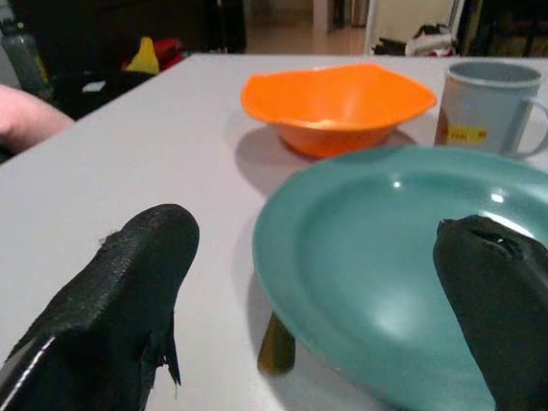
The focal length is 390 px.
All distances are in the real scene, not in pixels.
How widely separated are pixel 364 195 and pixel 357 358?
0.15 metres

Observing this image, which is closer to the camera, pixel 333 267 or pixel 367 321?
pixel 367 321

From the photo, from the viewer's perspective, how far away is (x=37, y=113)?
29.82 inches

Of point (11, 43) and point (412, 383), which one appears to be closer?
point (412, 383)

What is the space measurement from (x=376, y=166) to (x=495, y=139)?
116 millimetres

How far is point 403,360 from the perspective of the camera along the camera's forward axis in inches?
7.16

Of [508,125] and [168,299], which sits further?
[508,125]

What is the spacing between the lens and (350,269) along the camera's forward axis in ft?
0.78

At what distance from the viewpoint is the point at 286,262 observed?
0.717 feet

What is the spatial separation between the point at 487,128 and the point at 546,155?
0.08m

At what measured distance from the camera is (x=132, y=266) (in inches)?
2.71

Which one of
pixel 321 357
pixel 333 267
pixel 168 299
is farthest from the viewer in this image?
pixel 333 267

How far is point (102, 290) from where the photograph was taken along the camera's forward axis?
6.3 cm

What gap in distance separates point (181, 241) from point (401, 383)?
0.374 feet

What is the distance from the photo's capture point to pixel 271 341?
7.92 inches

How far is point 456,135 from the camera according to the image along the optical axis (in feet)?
1.12

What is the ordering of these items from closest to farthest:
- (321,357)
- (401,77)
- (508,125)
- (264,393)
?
(321,357) < (264,393) < (508,125) < (401,77)

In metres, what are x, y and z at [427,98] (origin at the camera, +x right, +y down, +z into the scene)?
(0.137, -0.096, 0.345)

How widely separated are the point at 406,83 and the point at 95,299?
1.268 ft

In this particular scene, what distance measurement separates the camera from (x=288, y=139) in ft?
1.15

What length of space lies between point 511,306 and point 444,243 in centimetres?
2.5

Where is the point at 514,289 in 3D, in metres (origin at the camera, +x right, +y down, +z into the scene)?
(0.044, 0.015, 0.070)

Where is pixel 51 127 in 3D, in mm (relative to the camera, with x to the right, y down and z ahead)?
(-435, -152, 768)
